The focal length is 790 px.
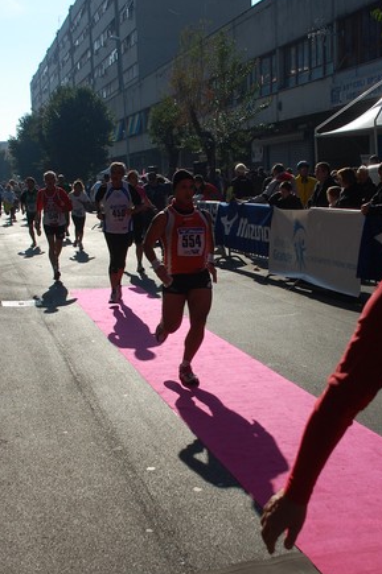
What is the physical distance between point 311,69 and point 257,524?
30.9 meters

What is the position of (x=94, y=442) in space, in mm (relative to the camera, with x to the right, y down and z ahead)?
(-687, 1111, 5645)

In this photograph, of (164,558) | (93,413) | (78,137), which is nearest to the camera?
(164,558)

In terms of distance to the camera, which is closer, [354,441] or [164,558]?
[164,558]

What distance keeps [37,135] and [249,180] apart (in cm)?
5900

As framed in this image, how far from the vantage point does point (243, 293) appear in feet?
41.3

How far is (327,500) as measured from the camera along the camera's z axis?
448 cm

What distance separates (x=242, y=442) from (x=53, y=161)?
6652cm

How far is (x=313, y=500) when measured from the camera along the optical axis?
4491 mm

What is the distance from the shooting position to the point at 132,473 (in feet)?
16.5

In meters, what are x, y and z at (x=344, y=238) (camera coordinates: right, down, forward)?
(2.24, -0.72, 11.54)

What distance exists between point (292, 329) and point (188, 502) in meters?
5.31

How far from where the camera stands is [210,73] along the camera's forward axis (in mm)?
36408

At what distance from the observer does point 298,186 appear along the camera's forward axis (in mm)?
15773

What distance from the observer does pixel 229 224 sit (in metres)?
17.1

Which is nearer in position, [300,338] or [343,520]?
[343,520]

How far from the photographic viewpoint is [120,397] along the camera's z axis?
6795 millimetres

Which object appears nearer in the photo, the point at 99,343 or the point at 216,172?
the point at 99,343

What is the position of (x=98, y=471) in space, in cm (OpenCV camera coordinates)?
(-59, 118, 506)

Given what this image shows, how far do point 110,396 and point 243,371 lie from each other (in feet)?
4.77

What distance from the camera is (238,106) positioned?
35012mm

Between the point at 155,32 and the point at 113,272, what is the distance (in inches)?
2441

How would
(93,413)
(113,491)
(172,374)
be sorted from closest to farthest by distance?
(113,491) < (93,413) < (172,374)
